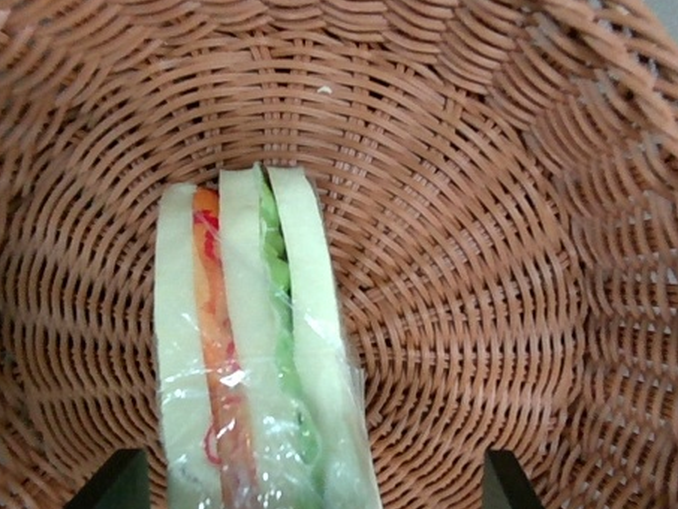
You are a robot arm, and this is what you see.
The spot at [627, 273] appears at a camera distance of 0.183 m.
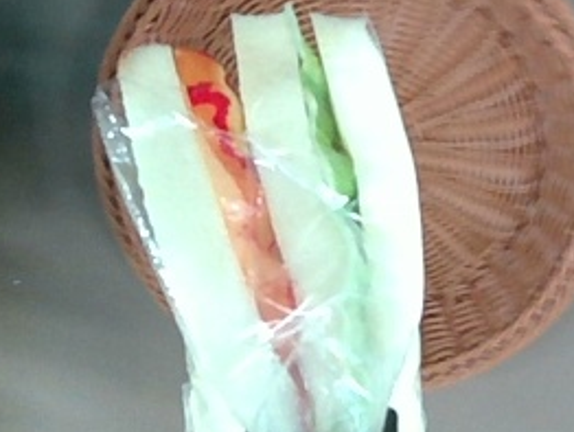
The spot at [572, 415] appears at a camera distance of 0.563 m.
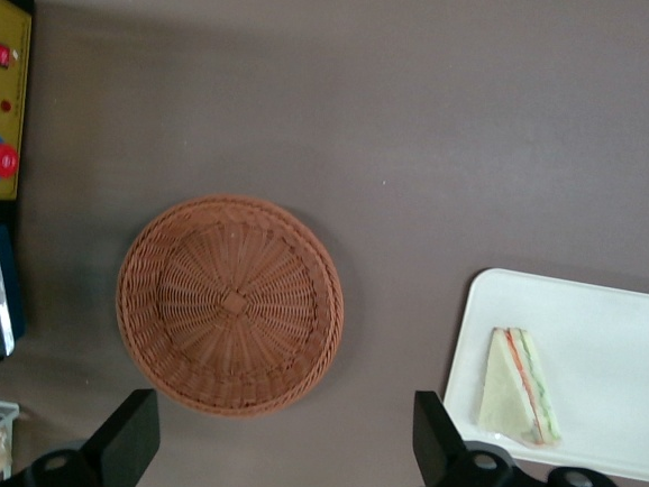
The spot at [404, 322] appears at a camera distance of 0.597 m.
